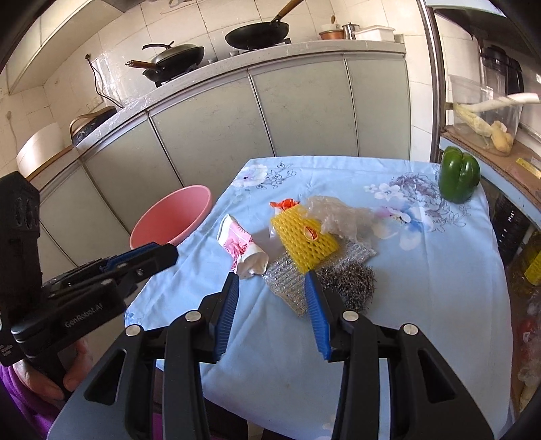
Measured in 3D, the distance from the spot at 261,186 to the spot at 309,95 is 52.6 centimeters.
The spot at 131,117 has a depth from the camera of 56.2 centimeters.
Depth-wise, of the spot at 309,95 and the spot at 363,273, the nearer is the spot at 363,273.
The camera depth at the spot at 323,69 is 62.7 centimeters.
Seen from the camera, the spot at 261,186 lies at a depth of 41.8 centimeters.
The estimated depth of the spot at 324,103 from the camera is 71.8 centimeters.
Measured from the camera, the spot at 184,238 is 34.7 centimeters away.
